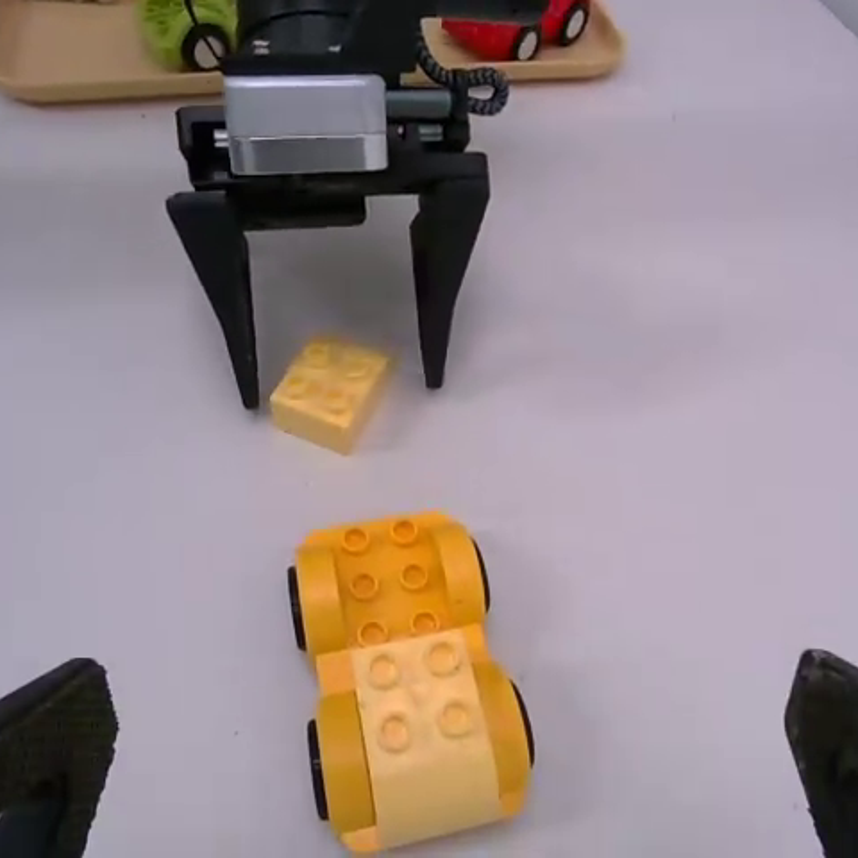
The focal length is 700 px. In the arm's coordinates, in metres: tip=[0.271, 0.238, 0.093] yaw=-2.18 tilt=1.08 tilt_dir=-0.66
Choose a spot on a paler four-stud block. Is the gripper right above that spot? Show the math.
Paler four-stud block: pixel (426, 778)
Going straight down, the gripper lands at: (411, 807)
Error right in the picture ≈ 0.004 m
Error up in the picture ≈ 0.006 m
Picture right, in the arm's axes = (cos(yaw), sin(yaw)) = (cos(-2.18), sin(-2.18)) = (-0.572, -0.820)
Picture up, in the arm's axes = (-sin(yaw), cos(yaw)) = (0.820, -0.572)
Move = error right · picture right + error up · picture up = 0.004 · (-0.572, -0.820) + 0.006 · (0.820, -0.572) = (0.003, -0.007) m
Goal = tip + move = (0.271, 0.238) + (0.003, -0.007) = (0.274, 0.231) m
Length of the move = √(0.003² + (-0.007)²) = 0.008 m
Lined up (within 0.02 m)? 0.008 < 0.02, so yes
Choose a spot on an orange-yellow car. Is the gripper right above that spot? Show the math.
Orange-yellow car: pixel (394, 583)
Going straight down, the gripper lands at: (411, 807)
Error right in the picture ≈ -0.006 m
Error up in the picture ≈ 0.065 m
Picture right, in the arm's axes = (cos(yaw), sin(yaw)) = (cos(-2.18), sin(-2.18)) = (-0.572, -0.820)
Picture up, in the arm's axes = (-sin(yaw), cos(yaw)) = (0.820, -0.572)
Move = error right · picture right + error up · picture up = -0.006 · (-0.572, -0.820) + 0.065 · (0.820, -0.572) = (0.057, -0.032) m
Goal = tip + move = (0.271, 0.238) + (0.057, -0.032) = (0.328, 0.206) m
Length of the move = √(0.057² + (-0.032)²) = 0.065 m
Lined up (within 0.02 m)? 0.065 ≥ 0.02, so no
